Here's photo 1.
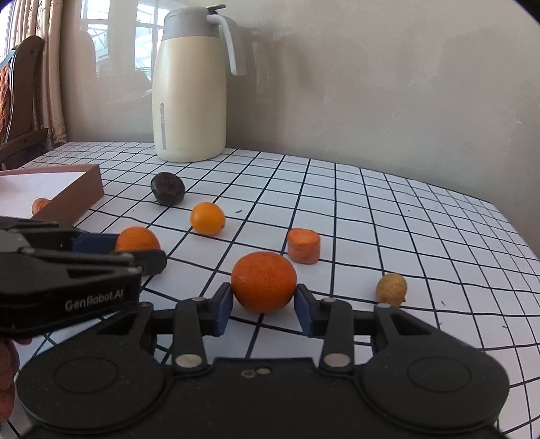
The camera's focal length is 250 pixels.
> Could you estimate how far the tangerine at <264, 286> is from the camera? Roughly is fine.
13cm
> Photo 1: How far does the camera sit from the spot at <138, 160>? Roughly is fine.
42cm
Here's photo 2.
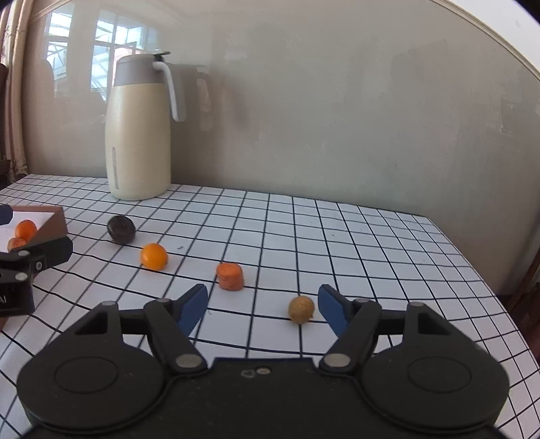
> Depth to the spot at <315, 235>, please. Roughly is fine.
39cm
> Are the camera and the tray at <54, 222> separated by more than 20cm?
yes
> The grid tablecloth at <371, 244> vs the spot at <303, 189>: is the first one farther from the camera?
no
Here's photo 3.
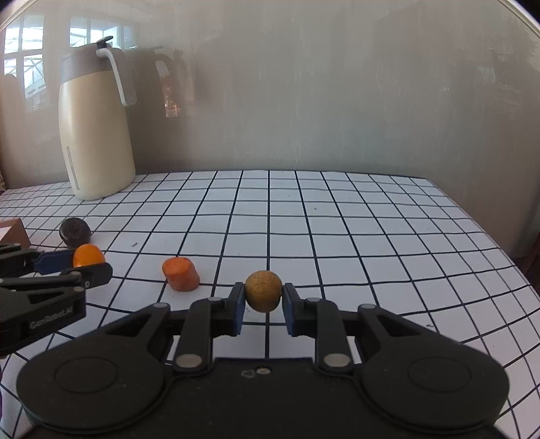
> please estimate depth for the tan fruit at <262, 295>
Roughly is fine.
13cm
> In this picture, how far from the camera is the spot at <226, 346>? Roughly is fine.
17cm
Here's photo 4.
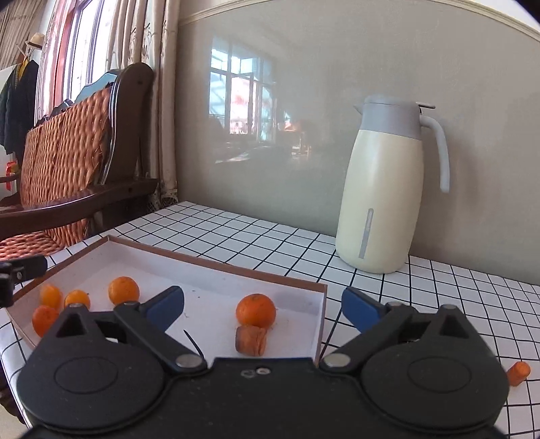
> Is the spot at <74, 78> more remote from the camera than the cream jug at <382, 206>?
yes
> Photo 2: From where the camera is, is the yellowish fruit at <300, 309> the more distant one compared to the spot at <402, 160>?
no
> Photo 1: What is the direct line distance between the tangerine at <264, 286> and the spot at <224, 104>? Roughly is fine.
36cm
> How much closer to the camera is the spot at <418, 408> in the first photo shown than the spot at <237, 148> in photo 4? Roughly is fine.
56cm
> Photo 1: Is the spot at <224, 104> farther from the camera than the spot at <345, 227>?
yes
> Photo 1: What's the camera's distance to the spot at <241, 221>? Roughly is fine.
27cm
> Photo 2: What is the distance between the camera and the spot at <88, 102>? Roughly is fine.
47cm
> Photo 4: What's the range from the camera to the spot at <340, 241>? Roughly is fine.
41cm
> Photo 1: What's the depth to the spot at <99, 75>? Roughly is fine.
48cm
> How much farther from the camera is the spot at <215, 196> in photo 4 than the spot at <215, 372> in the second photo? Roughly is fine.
61cm
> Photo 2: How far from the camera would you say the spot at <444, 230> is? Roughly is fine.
55cm
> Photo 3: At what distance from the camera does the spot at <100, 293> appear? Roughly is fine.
20cm
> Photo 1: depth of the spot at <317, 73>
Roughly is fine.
40cm
